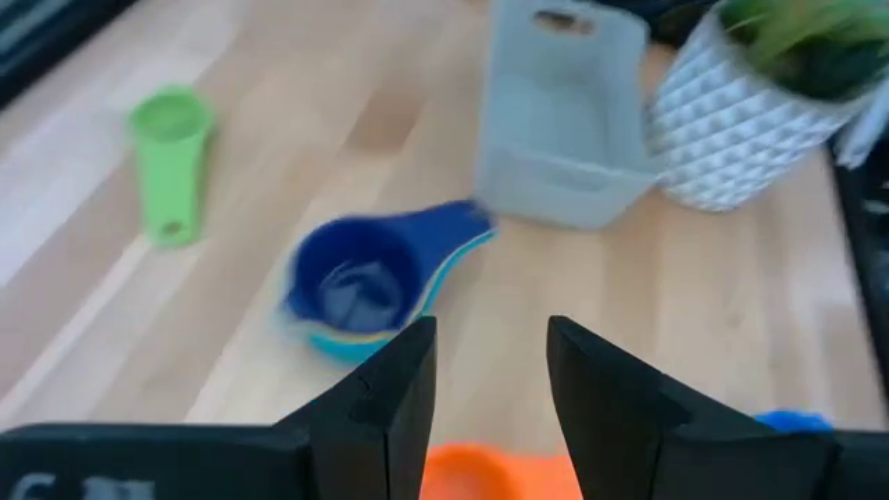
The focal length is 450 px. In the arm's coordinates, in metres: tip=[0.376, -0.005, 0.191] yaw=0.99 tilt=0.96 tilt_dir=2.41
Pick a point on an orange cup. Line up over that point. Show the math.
Orange cup: at (474, 472)
Where the gripper would land: (400, 466)
Gap right in the picture ≈ 0.039 m
Gap up in the picture ≈ -0.006 m
Picture right, in the arm's axes = (cos(yaw), sin(yaw)) = (cos(0.99), sin(0.99)) = (0.549, 0.836)
Picture up, in the arm's axes = (-sin(yaw), cos(yaw)) = (-0.836, 0.549)
Move = gap right * picture right + gap up * picture up = 0.039 * (0.549, 0.836) + (-0.006) * (-0.836, 0.549) = (0.026, 0.029) m
Goal = tip + move = (0.376, -0.005) + (0.026, 0.029) = (0.402, 0.024) m
Length of the move = sqrt(0.026^2 + 0.029^2) = 0.039 m
Lined up to begin with (within 0.02 m)? 0.039 >= 0.02, so no
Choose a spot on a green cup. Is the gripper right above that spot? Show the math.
Green cup: at (171, 120)
Where the gripper would land: (400, 466)
Gap right in the picture ≈ -0.196 m
Gap up in the picture ≈ 0.235 m
Picture right, in the arm's axes = (cos(yaw), sin(yaw)) = (cos(0.99), sin(0.99)) = (0.549, 0.836)
Picture up, in the arm's axes = (-sin(yaw), cos(yaw)) = (-0.836, 0.549)
Move = gap right * picture right + gap up * picture up = -0.196 * (0.549, 0.836) + 0.235 * (-0.836, 0.549) = (-0.304, -0.035) m
Goal = tip + move = (0.376, -0.005) + (-0.304, -0.035) = (0.072, -0.040) m
Length of the move = sqrt((-0.304)^2 + (-0.035)^2) = 0.306 m
Lined up (within 0.02 m)? 0.306 >= 0.02, so no
